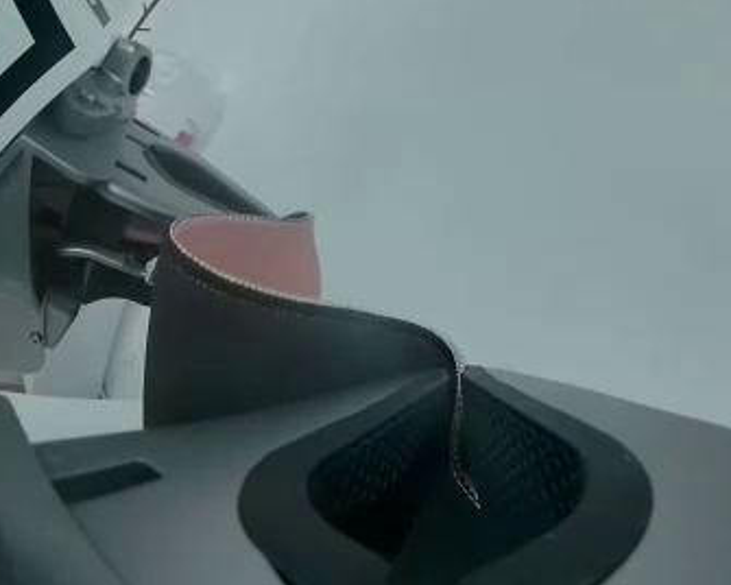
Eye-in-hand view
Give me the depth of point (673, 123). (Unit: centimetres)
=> 34.2 cm.
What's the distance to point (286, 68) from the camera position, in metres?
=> 0.857 m.
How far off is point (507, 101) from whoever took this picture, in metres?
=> 0.508 m.
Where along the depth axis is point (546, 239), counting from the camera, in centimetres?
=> 46.4 cm.
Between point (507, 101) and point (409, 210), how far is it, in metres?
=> 0.288 m.
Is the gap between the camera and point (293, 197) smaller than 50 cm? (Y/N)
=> N.
